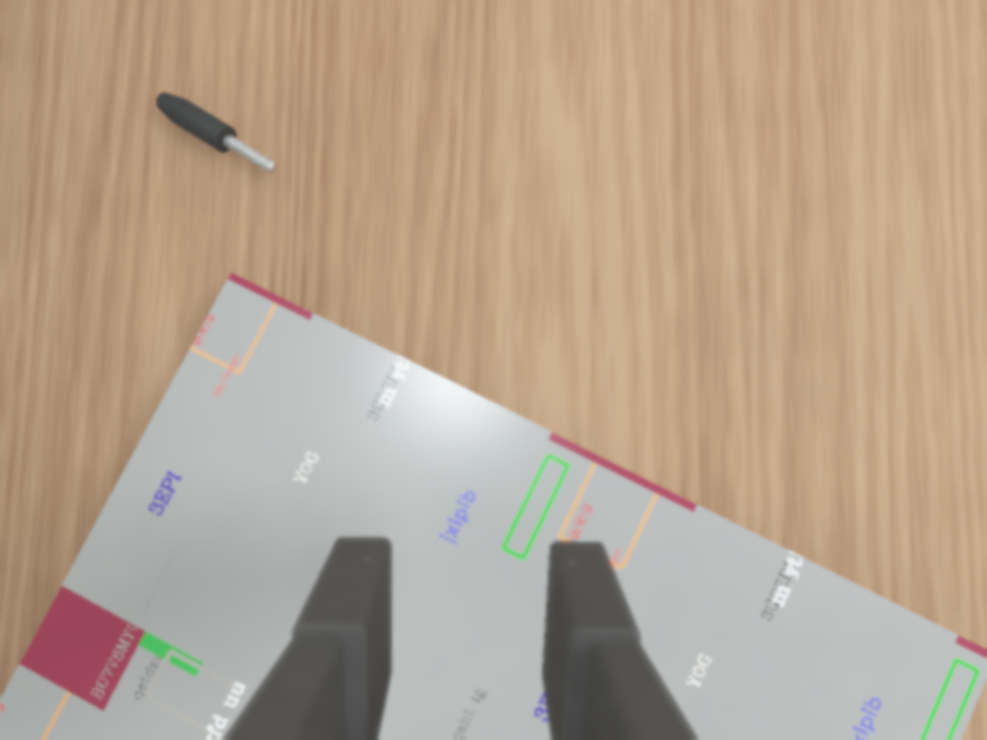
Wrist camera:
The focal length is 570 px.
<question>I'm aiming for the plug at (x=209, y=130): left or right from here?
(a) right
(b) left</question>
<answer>(b) left</answer>
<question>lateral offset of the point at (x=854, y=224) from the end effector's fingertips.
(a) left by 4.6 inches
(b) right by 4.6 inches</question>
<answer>(b) right by 4.6 inches</answer>
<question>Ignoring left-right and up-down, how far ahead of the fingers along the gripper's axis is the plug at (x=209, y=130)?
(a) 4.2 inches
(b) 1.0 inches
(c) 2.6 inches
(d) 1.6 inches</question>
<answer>(a) 4.2 inches</answer>
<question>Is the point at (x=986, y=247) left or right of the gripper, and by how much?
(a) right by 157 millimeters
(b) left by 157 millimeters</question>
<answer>(a) right by 157 millimeters</answer>
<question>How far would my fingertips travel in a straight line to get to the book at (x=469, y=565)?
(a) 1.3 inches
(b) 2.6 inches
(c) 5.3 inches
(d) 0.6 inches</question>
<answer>(b) 2.6 inches</answer>
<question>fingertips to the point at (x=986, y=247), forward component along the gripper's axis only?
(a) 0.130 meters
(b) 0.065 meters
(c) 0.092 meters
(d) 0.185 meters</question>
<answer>(c) 0.092 meters</answer>
